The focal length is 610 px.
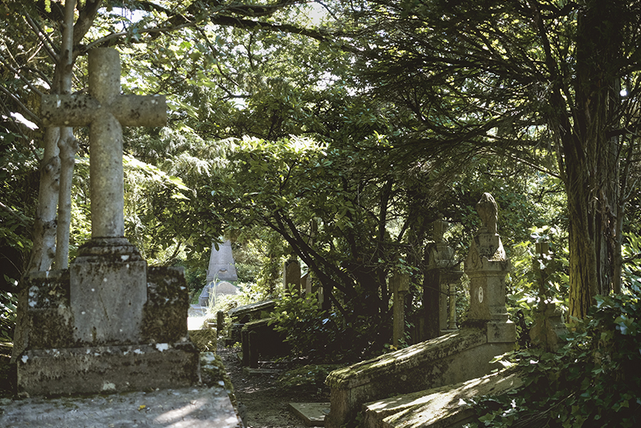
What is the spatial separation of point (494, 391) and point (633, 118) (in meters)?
3.30

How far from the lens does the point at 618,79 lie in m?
5.74

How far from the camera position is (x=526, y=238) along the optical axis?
11755 millimetres

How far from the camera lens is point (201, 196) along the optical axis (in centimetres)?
1070

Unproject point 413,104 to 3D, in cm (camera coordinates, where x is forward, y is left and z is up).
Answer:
(729, -112, 131)

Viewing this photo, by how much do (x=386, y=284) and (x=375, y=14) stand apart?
21.0 feet

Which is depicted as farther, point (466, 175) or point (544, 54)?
point (466, 175)

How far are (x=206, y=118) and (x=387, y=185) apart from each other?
3.41 meters

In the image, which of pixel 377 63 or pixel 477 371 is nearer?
pixel 377 63

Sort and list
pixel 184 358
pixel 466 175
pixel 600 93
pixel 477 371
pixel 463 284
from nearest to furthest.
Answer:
1. pixel 184 358
2. pixel 600 93
3. pixel 477 371
4. pixel 466 175
5. pixel 463 284

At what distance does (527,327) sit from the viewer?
8840 mm

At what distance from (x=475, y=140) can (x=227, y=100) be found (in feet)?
21.5

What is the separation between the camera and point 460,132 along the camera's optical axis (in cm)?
664

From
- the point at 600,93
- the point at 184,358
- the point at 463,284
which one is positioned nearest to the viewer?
the point at 184,358

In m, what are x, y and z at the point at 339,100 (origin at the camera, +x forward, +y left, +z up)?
(10.68, -0.34, 1.97)

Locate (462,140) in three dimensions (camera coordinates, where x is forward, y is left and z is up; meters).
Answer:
(6.57, -1.53, 0.79)

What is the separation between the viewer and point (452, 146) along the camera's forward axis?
265 inches

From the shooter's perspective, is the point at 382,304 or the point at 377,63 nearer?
the point at 377,63

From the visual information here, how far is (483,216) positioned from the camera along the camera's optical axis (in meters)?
8.11

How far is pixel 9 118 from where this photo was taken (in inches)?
286

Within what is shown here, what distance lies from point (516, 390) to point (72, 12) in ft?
18.4

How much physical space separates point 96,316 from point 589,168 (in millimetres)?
4627

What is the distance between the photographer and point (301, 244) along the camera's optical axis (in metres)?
11.6
